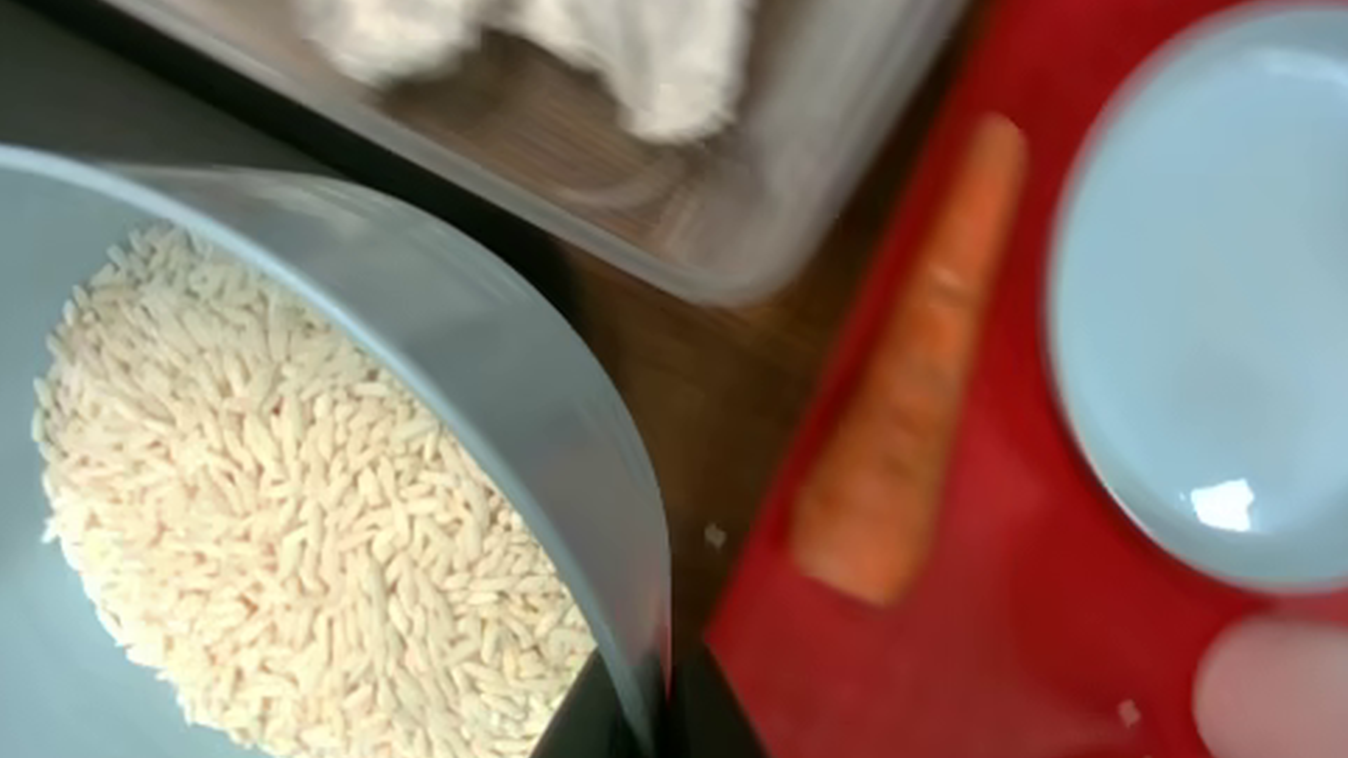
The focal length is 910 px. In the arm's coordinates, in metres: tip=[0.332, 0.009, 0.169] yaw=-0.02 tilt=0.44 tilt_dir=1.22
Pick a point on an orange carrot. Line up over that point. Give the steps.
Orange carrot: at (868, 504)
Where the gripper would land: (567, 454)
Offset right in the image ≈ 0.081 m
Offset up in the image ≈ -0.009 m
Image right, in the arm's axes = (cos(yaw), sin(yaw)) = (cos(-0.02), sin(-0.02)) = (1.000, -0.020)
Image up, in the arm's axes = (-sin(yaw), cos(yaw)) = (0.020, 1.000)
Move = offset right × image right + offset up × image up = 0.081 × (1.000, -0.020) + (-0.009) × (0.020, 1.000) = (0.081, -0.011) m
New position = tip + move = (0.332, 0.009) + (0.081, -0.011) = (0.413, -0.002) m
Distance to move = √(0.081² + (-0.011)²) = 0.082 m
Lined up before moving (within 0.02 m)? 0.082 ≥ 0.02, so no
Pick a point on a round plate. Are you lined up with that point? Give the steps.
Round plate: at (1304, 292)
Where the gripper would land: (567, 454)
Offset right in the image ≈ 0.247 m
Offset up in the image ≈ 0.052 m
Image right, in the arm's axes = (cos(yaw), sin(yaw)) = (cos(-0.02), sin(-0.02)) = (1.000, -0.020)
Image up, in the arm's axes = (-sin(yaw), cos(yaw)) = (0.020, 1.000)
Move = offset right × image right + offset up × image up = 0.247 × (1.000, -0.020) + 0.052 × (0.020, 1.000) = (0.248, 0.047) m
New position = tip + move = (0.332, 0.009) + (0.248, 0.047) = (0.580, 0.056) m
Distance to move = √(0.248² + 0.047²) = 0.252 m
Lined up (within 0.02 m)? 0.252 ≥ 0.02, so no
